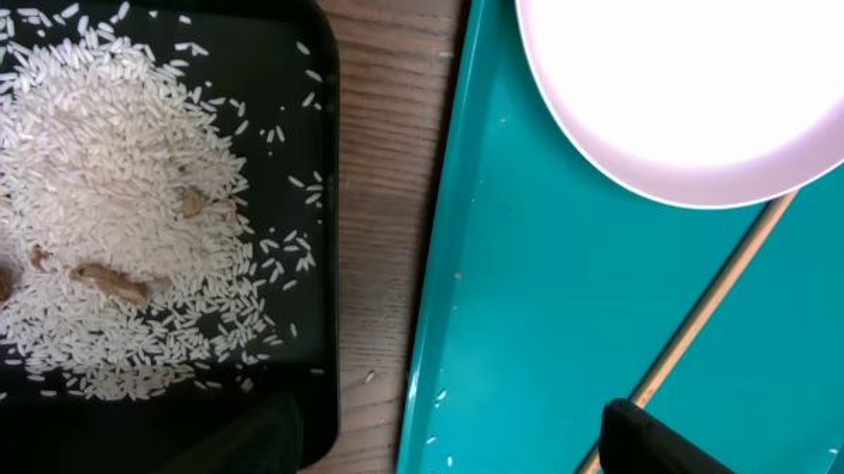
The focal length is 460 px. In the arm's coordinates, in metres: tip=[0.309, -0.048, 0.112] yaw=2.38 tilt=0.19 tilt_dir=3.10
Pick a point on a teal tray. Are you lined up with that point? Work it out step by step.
Teal tray: at (572, 267)
Going straight down, the gripper lands at: (413, 243)
Offset right in the picture ~ 0.076 m
Offset up in the picture ~ -0.013 m
Picture right, in the arm's axes = (cos(yaw), sin(yaw)) = (cos(2.38), sin(2.38)) = (-0.724, 0.690)
Picture up, in the arm's axes = (-sin(yaw), cos(yaw)) = (-0.690, -0.724)
Move = offset right * picture right + offset up * picture up = 0.076 * (-0.724, 0.690) + (-0.013) * (-0.690, -0.724) = (-0.046, 0.062) m
Goal = tip + move = (0.309, -0.048) + (-0.046, 0.062) = (0.263, 0.014) m
Length of the move = sqrt((-0.046)**2 + 0.062**2) = 0.077 m
Lined up (within 0.02 m)? 0.077 >= 0.02, so no
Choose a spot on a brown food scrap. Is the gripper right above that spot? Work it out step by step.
Brown food scrap: at (105, 280)
Going straight down, the gripper lands at: (413, 243)
Offset right in the picture ~ -0.127 m
Offset up in the picture ~ -0.009 m
Picture right, in the arm's axes = (cos(yaw), sin(yaw)) = (cos(2.38), sin(2.38)) = (-0.724, 0.690)
Picture up, in the arm's axes = (-sin(yaw), cos(yaw)) = (-0.690, -0.724)
Move = offset right * picture right + offset up * picture up = -0.127 * (-0.724, 0.690) + (-0.009) * (-0.690, -0.724) = (0.098, -0.081) m
Goal = tip + move = (0.309, -0.048) + (0.098, -0.081) = (0.407, -0.129) m
Length of the move = sqrt(0.098**2 + (-0.081)**2) = 0.127 m
Lined up (within 0.02 m)? 0.127 >= 0.02, so no
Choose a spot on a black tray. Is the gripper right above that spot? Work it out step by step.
Black tray: at (79, 442)
Going straight down, the gripper lands at: (413, 243)
Offset right in the picture ~ -0.145 m
Offset up in the picture ~ -0.079 m
Picture right, in the arm's axes = (cos(yaw), sin(yaw)) = (cos(2.38), sin(2.38)) = (-0.724, 0.690)
Picture up, in the arm's axes = (-sin(yaw), cos(yaw)) = (-0.690, -0.724)
Move = offset right * picture right + offset up * picture up = -0.145 * (-0.724, 0.690) + (-0.079) * (-0.690, -0.724) = (0.159, -0.043) m
Goal = tip + move = (0.309, -0.048) + (0.159, -0.043) = (0.468, -0.091) m
Length of the move = sqrt(0.159**2 + (-0.043)**2) = 0.165 m
Lined up (within 0.02 m)? 0.165 >= 0.02, so no
